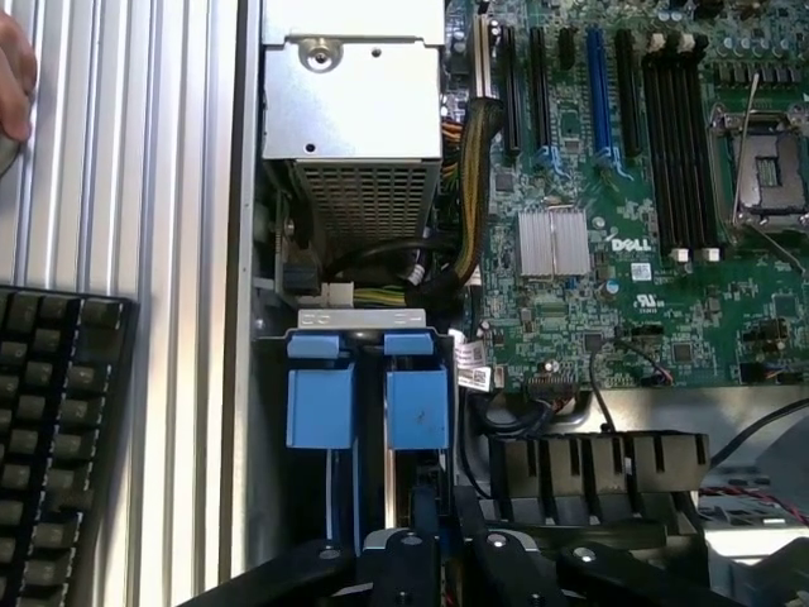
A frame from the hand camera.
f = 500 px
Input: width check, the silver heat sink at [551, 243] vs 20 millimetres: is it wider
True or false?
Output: True
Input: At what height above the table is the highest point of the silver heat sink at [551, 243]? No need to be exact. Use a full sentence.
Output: Measured up from the table, the highest point of the silver heat sink at [551, 243] is at 27 millimetres.
